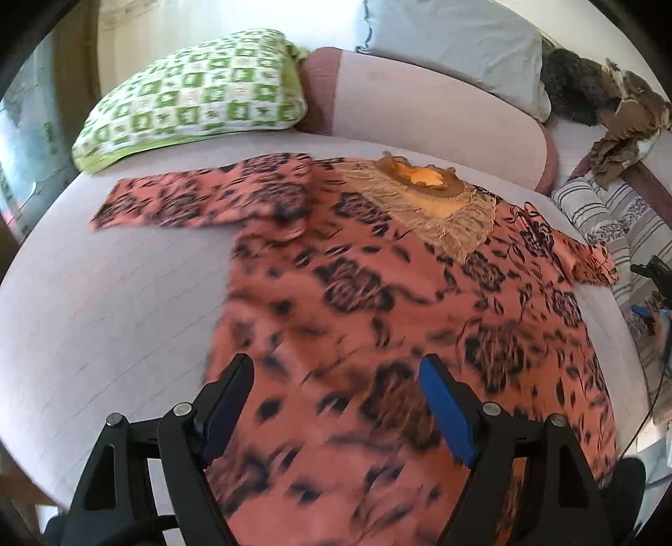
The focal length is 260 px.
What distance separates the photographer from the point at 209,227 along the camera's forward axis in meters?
0.240

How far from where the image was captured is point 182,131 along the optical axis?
346 mm

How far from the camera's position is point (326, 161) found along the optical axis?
354mm

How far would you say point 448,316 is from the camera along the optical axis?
0.674 feet

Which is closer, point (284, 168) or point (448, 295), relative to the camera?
point (448, 295)

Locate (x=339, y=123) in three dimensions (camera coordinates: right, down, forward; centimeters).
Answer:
(0.3, -35.9, 47.8)

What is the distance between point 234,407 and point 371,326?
12.4 centimetres

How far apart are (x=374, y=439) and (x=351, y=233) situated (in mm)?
193

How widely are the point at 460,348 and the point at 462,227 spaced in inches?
7.11

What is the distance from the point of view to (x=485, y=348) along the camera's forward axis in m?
0.192

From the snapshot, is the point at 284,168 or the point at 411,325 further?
the point at 284,168

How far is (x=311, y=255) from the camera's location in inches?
9.10

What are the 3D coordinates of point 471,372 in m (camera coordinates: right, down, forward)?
(0.105, 0.066, 0.176)

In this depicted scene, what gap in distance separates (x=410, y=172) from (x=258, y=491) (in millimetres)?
438

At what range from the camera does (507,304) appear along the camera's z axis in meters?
0.227

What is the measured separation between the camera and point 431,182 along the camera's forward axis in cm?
36.9

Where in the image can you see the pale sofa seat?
[104, 315]

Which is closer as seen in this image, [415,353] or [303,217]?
[415,353]
